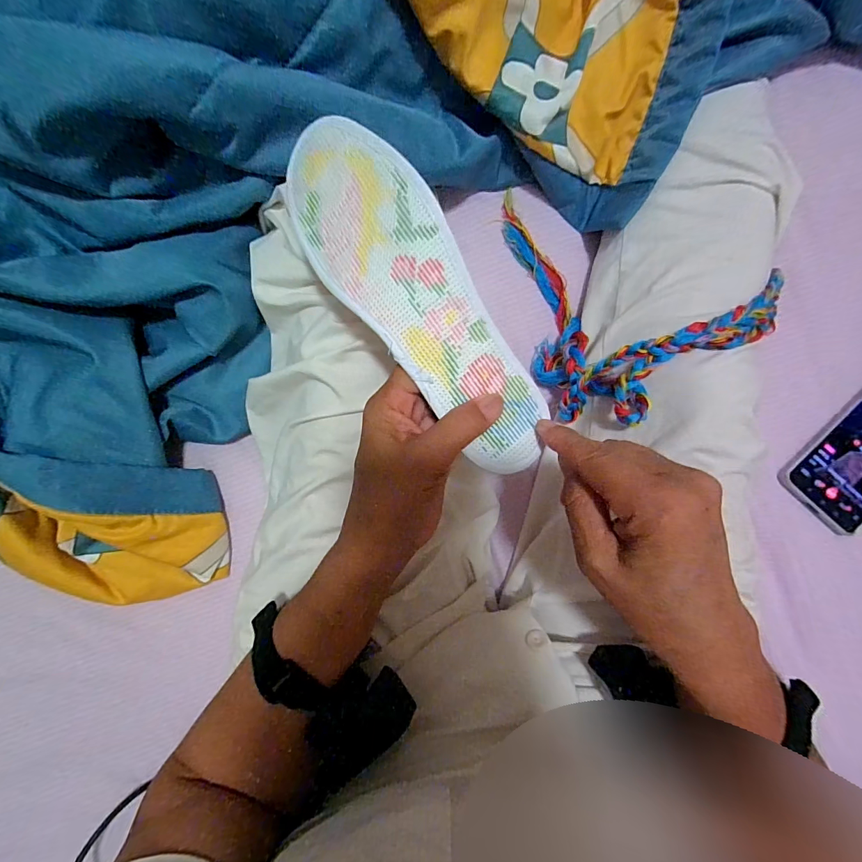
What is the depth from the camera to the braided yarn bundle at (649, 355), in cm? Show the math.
Edges: (528, 274), (782, 274)
Physical size across the view ~ 20.5 cm
Size in pixels = 782 - 528 = 254 px
Focal length ~ 390 px
Distance = focal length * physical size / size in pixels = 390 * 20.5 / 254 = 31.5 cm
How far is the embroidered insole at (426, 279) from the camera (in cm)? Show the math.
Edges: (314, 121), (505, 475)
Physical size across the view ~ 23.5 cm
Size in pixels = sqrt((505 - 314)**2 + (475 - 121)**2) = 402 px
Distance = focal length * physical size / size in pixels = 390 * 23.5 / 402 = 22.8 cm
